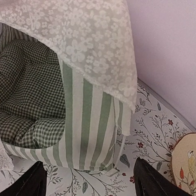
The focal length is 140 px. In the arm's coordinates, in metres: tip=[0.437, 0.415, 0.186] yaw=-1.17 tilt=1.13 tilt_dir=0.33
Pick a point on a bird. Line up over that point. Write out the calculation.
Bird: pixel (194, 163)
Going straight down, the gripper lands at: (76, 183)
Offset right in the picture ≈ 0.293 m
Offset up in the picture ≈ 0.008 m
Picture right, in the arm's axes = (cos(yaw), sin(yaw)) = (cos(-1.17), sin(-1.17)) = (0.390, -0.921)
Picture up, in the arm's axes = (-sin(yaw), cos(yaw)) = (0.921, 0.390)
Move = offset right × picture right + offset up × picture up = 0.293 × (0.390, -0.921) + 0.008 × (0.921, 0.390) = (0.122, -0.267) m
Goal = tip + move = (0.437, 0.415) + (0.122, -0.267) = (0.559, 0.148) m
Length of the move = √(0.122² + (-0.267)²) = 0.294 m
Lined up to begin with (within 0.02 m)? 0.294 ≥ 0.02, so no
